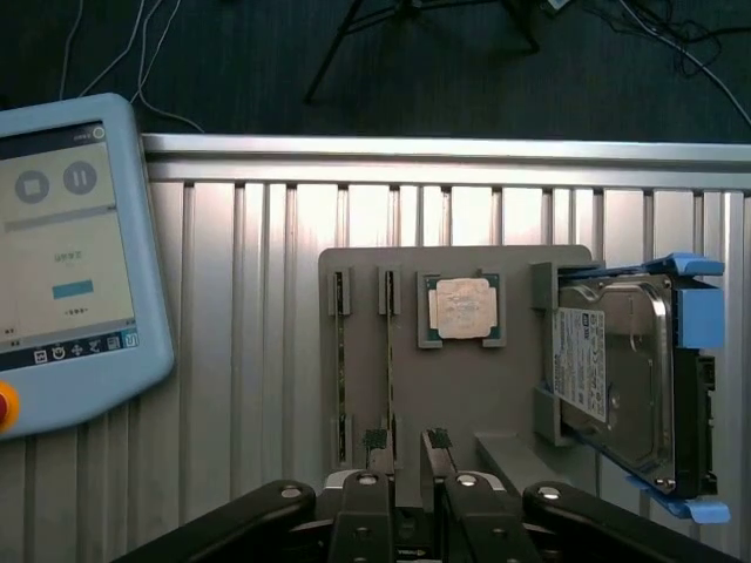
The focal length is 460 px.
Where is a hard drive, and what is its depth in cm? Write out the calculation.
Position in the image: (635, 387)
Opposite edges: (632, 276), (636, 475)
Size in the image = √((636 - 632)² + (475 - 276)²) = 199 px
Actual size ≈ 9.9 cm
Distance from the camera = focal length × actual size / size in the image = 460 × 9.9 / 199 = 22.9 cm
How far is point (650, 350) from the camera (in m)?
0.212
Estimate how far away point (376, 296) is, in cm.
34.9
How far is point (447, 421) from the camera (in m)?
0.347
